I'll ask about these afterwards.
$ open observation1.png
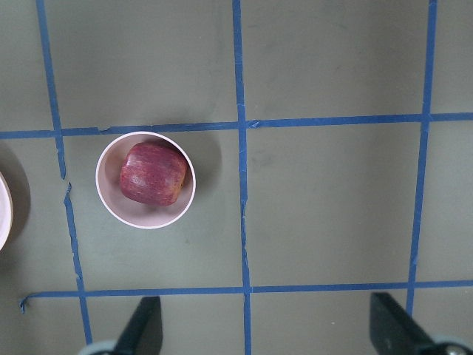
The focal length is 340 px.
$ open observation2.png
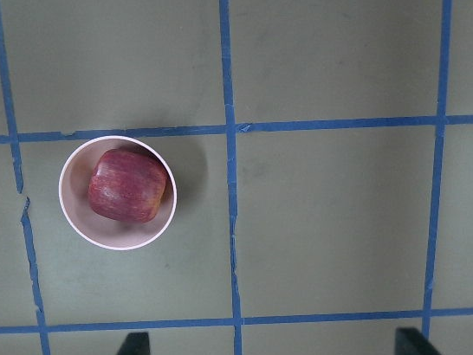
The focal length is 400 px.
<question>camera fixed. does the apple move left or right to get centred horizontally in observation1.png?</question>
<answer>right</answer>
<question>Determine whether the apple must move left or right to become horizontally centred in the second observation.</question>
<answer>right</answer>
